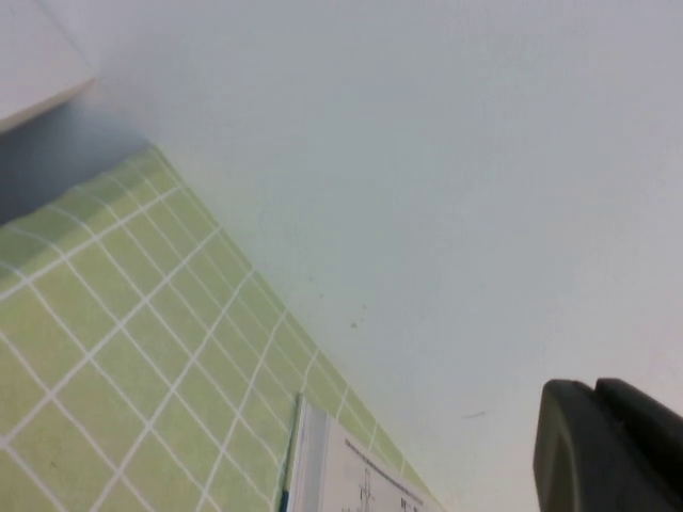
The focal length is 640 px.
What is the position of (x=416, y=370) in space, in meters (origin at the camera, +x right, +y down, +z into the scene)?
(0.076, 0.102, 0.618)

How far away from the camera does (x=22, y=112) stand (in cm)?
42.2

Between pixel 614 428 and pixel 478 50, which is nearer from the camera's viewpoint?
pixel 614 428

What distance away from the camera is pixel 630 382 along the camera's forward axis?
0.606m

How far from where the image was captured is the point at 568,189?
0.539m

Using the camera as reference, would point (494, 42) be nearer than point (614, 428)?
No

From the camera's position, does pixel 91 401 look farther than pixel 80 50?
No

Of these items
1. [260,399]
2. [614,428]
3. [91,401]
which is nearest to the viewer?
[614,428]

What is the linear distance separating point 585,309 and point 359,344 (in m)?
0.207

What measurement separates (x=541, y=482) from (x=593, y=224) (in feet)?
1.572

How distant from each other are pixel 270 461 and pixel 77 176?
12.15 inches

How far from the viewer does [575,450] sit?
87 mm

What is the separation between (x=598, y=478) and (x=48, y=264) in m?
0.328

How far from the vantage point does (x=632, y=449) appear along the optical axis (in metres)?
0.086

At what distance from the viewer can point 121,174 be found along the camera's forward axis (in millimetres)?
484

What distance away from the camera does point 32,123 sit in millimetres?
552

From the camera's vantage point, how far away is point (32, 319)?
31.4 cm

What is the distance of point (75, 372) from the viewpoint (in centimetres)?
31.9

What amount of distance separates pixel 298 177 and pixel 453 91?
147mm

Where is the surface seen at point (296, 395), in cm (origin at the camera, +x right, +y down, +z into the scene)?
(-3.4, 10.6, 52.0)

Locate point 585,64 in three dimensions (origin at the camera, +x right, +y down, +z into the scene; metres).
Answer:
(0.189, -0.153, 0.497)

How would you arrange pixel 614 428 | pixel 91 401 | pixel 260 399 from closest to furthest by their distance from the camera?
pixel 614 428
pixel 91 401
pixel 260 399

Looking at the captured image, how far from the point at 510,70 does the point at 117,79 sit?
0.317 metres
